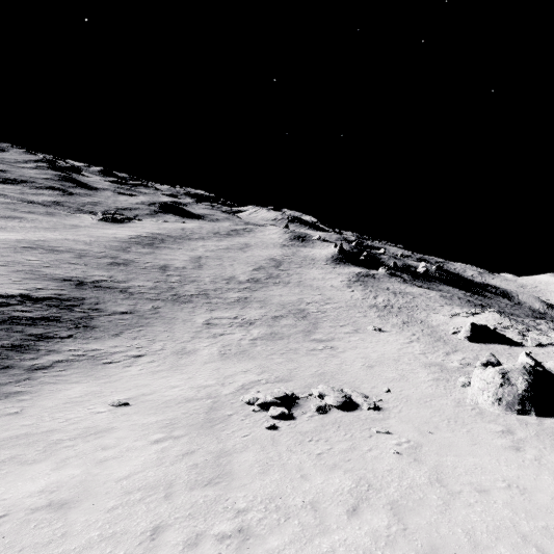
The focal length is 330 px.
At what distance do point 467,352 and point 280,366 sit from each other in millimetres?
20414

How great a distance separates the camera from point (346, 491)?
1026 centimetres

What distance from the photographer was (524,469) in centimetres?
1140

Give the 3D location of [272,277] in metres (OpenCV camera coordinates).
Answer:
(-0.77, 0.11, 65.33)

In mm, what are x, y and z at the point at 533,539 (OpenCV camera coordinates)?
(6225, 6378, 8268)

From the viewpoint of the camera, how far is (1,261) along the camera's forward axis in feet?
126

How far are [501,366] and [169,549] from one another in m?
17.8

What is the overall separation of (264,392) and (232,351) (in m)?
9.34

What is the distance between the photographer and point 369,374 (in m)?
23.4

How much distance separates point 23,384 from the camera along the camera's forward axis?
17840mm

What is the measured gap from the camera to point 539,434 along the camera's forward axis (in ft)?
46.3

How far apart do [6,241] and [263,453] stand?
57948 mm

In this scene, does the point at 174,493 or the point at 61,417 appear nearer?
the point at 174,493

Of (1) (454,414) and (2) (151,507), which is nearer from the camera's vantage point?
(2) (151,507)

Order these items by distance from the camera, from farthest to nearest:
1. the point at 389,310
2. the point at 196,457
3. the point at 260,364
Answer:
1. the point at 389,310
2. the point at 260,364
3. the point at 196,457

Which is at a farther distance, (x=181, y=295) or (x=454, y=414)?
(x=181, y=295)

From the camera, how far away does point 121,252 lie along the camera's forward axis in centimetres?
6315

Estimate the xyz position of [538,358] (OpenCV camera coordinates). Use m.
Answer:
(24.97, 7.77, 31.75)

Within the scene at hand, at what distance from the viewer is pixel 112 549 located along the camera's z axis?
26.7 ft

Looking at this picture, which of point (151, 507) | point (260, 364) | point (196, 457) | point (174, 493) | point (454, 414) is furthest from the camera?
point (260, 364)

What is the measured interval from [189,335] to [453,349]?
86.6ft

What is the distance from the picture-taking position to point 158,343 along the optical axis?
27900mm

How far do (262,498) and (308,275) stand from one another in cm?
6128
